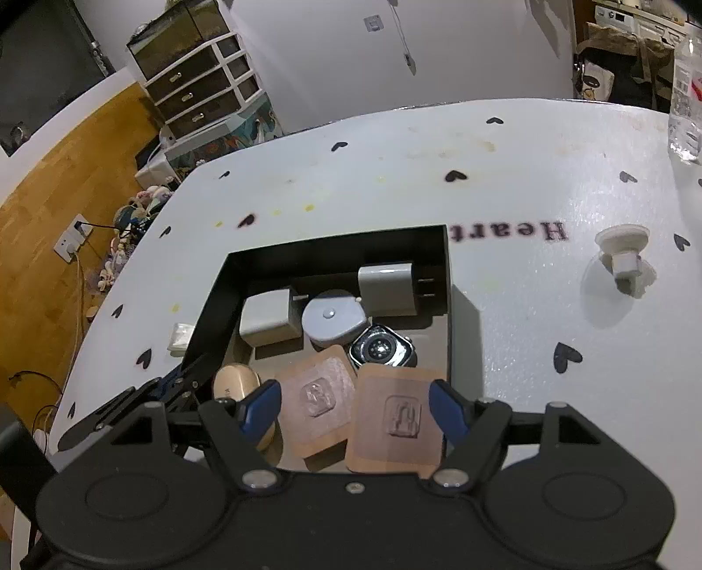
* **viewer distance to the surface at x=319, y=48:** 856 mm
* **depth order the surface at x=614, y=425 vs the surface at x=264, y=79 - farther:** the surface at x=264, y=79
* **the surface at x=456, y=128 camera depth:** 424 mm
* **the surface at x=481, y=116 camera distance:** 430 mm
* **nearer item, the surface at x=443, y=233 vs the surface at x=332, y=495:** the surface at x=332, y=495
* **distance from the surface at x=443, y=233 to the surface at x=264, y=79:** 1159 mm
